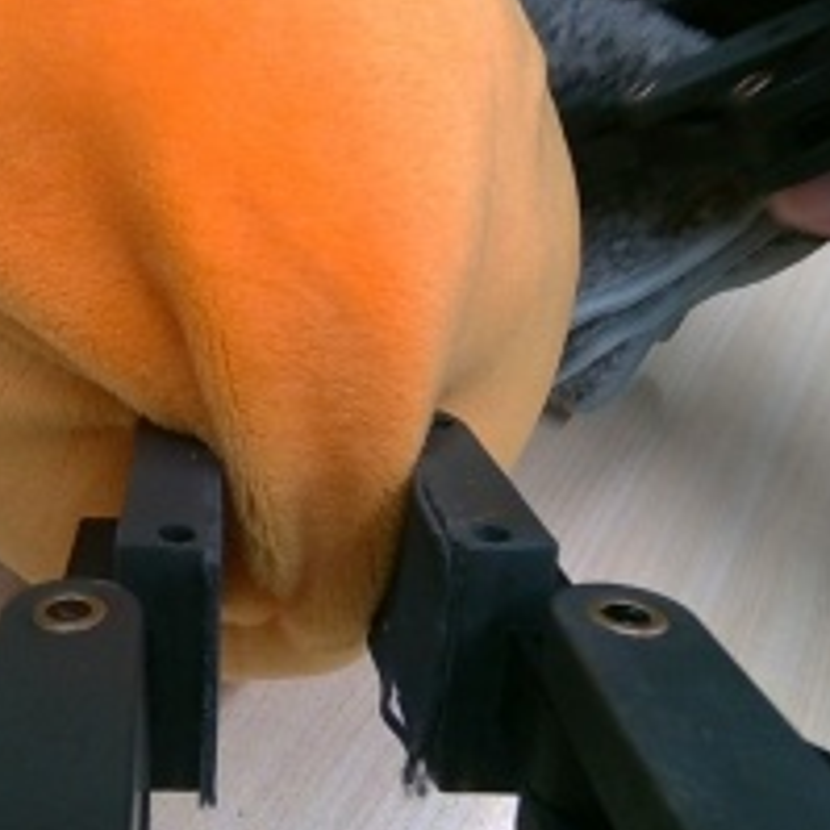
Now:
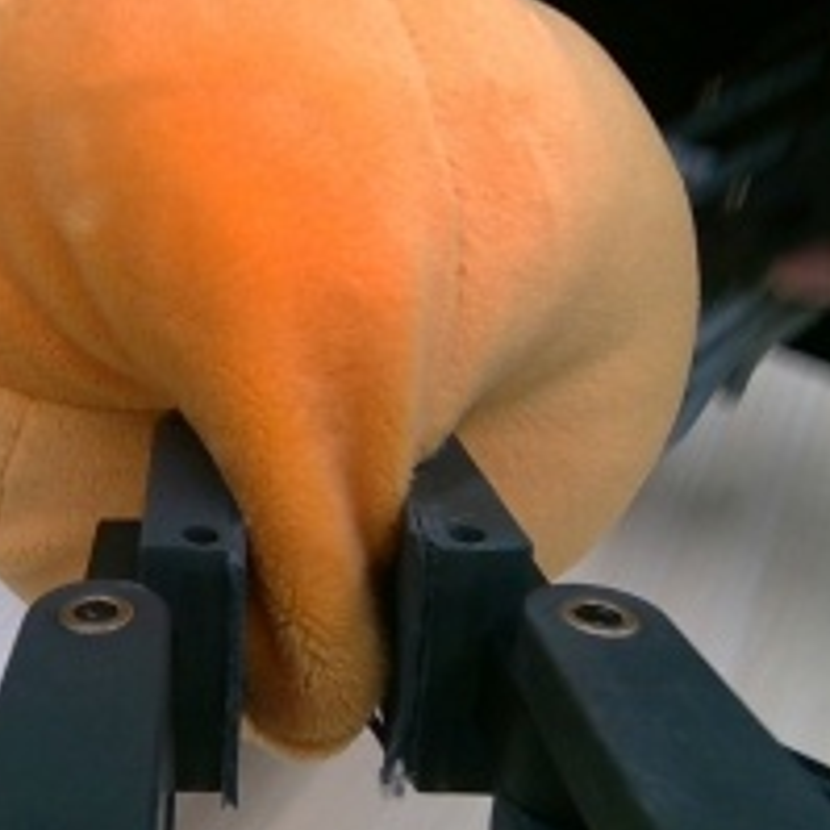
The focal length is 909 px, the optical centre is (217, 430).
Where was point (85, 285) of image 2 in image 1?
moved
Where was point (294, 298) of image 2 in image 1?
moved
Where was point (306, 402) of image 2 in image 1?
moved
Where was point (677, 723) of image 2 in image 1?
on the gripper
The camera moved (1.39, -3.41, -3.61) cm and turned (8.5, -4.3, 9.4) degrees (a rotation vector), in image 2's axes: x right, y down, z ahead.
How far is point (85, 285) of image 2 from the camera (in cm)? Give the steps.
In image 1: it moved, so can't triangulate
Depth ≈ 8.7 cm
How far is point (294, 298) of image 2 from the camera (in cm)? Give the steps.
In image 1: it moved, so can't triangulate
Depth ≈ 7.8 cm
